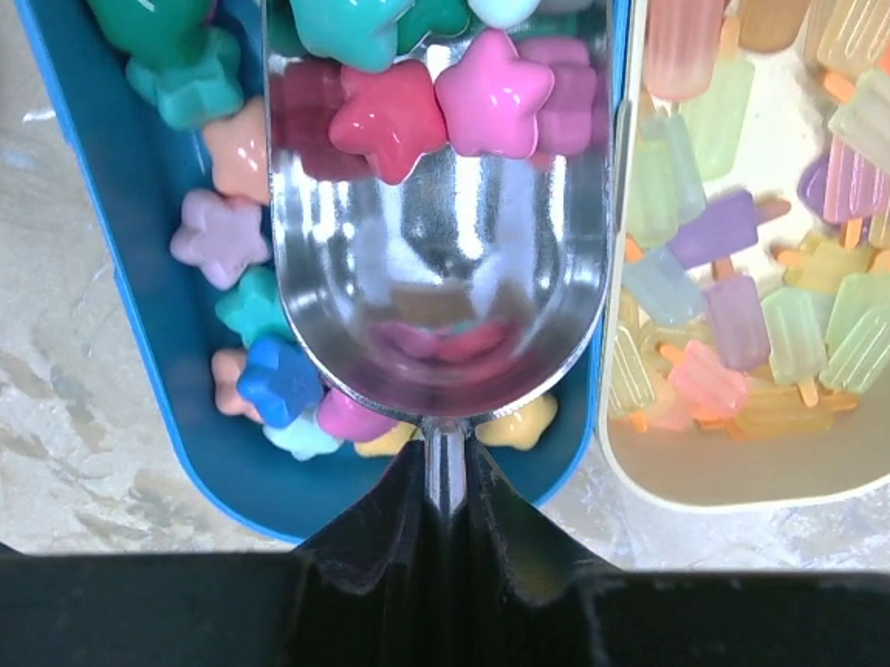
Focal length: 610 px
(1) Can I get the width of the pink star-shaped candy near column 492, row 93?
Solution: Just about 19 millimeters.
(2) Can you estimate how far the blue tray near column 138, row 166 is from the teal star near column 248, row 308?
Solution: Approximately 40 millimeters.
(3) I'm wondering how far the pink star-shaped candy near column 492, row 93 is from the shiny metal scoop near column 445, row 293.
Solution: ~37 millimeters
